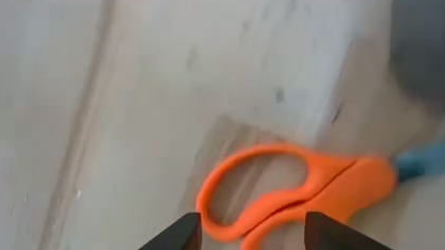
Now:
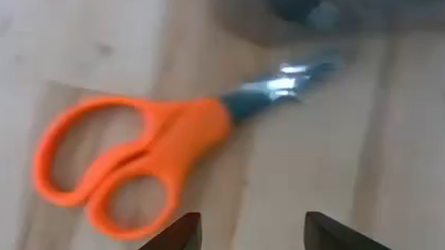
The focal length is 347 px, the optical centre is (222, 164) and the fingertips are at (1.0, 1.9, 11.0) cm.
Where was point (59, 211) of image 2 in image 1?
[211, 242]
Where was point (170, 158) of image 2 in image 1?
[328, 210]
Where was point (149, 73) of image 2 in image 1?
[320, 121]
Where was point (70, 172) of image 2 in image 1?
[229, 209]
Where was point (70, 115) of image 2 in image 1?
[236, 159]
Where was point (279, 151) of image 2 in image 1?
[434, 215]
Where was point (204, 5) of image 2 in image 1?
[384, 66]
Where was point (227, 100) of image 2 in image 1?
[392, 160]
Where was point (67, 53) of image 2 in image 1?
[243, 93]
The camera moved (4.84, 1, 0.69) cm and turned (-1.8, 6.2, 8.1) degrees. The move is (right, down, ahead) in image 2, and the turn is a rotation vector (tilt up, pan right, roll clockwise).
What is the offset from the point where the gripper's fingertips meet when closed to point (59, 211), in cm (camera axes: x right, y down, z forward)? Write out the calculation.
In image 1: (211, 242)
Lens distortion: small
Corrected for the turn = (211, 242) rotated by (1.8, -6.2, -8.1) degrees = (184, 235)
Disparity in x = 184 - 59 = 125 px
Pixels from centre = 184 - 222 = -38 px
Depth = (focal length * move right - pixels from centre * move ahead) / disparity = (347 * 4.84 - (-38) * 0.69) / 125 = (1679.48 - (-26.22)) / 125 = 1705.7 / 125 = 13.6 cm
Right of the camera = (x - centre x) * depth / focal length = (59 - 222) * 13.6 / 347 = -6.4 cm
Down from the camera = (y - centre y) * depth / focal length = (211 - 164) * 13.6 / 347 = 1.8 cm
From the fingertips = (right, down, depth) - fingertips = (-6.4, 1.8, 13.6) - (1.0, 1.9, 11.0) = (-7.4, -0.1, 2.6) cm
Is that point where the fingertips would close? no
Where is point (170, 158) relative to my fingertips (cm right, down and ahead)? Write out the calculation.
In image 1: (328, 210)
Lens distortion: small
Corrected for the turn = (328, 210) rotated by (1.8, -6.2, -8.1) degrees = (292, 186)
Disparity in x = 292 - 170 = 122 px
Pixels from centre = 292 - 222 = 70 px
Depth = (focal length * move right - pixels from centre * move ahead) / disparity = (347 * 4.84 - 70 * 0.69) / 122 = (1679.48 - 48.3) / 122 = 1631.18 / 122 = 13.4 cm
Right of the camera = (x - centre x) * depth / focal length = (170 - 222) * 13.4 / 347 = -2.0 cm
Down from the camera = (y - centre y) * depth / focal length = (158 - 164) * 13.4 / 347 = -0.2 cm
From the fingertips = (right, down, depth) - fingertips = (-2.0, -0.2, 13.4) - (1.0, 1.9, 11.0) = (-3.0, -2.1, 2.4) cm
Is that point where the fingertips would close? no
